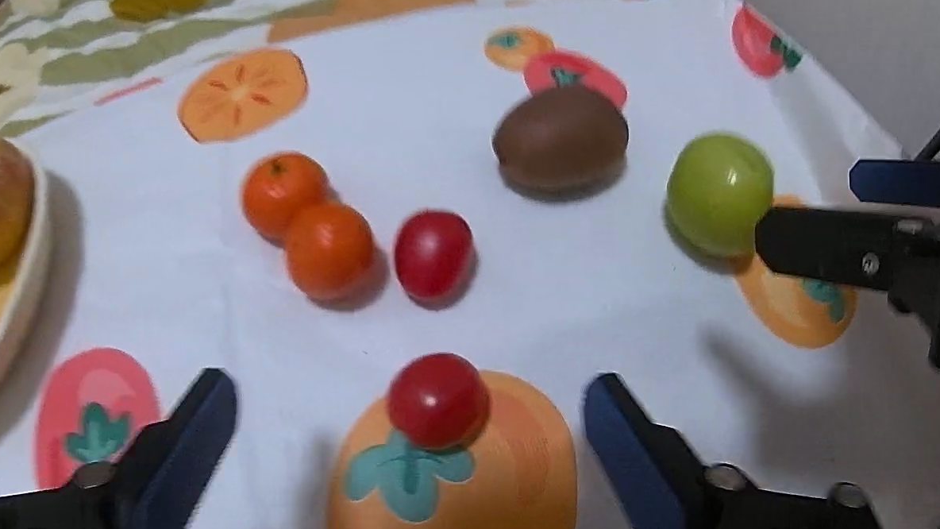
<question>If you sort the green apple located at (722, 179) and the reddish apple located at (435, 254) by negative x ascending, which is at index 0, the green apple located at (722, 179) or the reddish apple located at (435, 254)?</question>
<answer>The green apple</answer>
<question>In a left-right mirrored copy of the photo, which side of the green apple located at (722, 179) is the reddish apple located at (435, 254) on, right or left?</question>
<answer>Right</answer>
